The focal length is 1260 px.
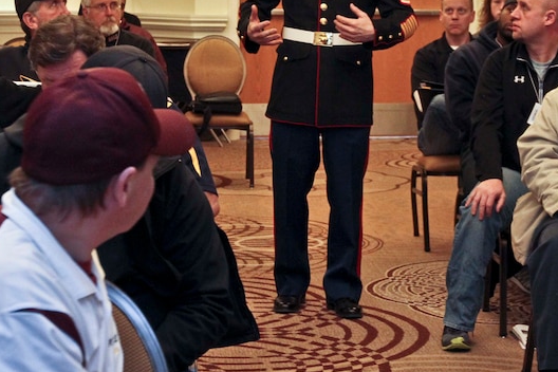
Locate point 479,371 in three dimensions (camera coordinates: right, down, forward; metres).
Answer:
(0.74, 0.69, 4.66)

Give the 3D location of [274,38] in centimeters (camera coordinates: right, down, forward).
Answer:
(-2, -64, 550)

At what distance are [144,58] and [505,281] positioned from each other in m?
2.29

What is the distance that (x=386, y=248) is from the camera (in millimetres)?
6818

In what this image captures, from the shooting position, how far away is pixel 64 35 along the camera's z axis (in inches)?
143

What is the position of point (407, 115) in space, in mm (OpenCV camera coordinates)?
(1180, -645, 11532)

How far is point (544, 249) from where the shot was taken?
13.6 ft

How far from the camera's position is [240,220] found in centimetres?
755

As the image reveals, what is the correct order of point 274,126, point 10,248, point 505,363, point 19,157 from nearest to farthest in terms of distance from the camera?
1. point 10,248
2. point 19,157
3. point 505,363
4. point 274,126

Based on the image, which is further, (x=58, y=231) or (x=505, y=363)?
(x=505, y=363)

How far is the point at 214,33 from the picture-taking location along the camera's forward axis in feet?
37.3

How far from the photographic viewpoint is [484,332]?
5194 millimetres

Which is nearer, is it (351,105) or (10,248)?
(10,248)

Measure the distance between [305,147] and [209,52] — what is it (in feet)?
12.2

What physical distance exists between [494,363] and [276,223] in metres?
1.23

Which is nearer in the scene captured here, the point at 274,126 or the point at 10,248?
the point at 10,248

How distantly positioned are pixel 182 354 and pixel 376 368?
2.14 meters

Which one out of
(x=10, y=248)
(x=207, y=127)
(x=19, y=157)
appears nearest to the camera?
(x=10, y=248)

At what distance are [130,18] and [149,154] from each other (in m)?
7.09

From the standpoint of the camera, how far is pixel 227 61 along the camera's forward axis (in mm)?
9115

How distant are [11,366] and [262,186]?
7.01m

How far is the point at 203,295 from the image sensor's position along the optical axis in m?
2.72

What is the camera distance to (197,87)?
9.03m
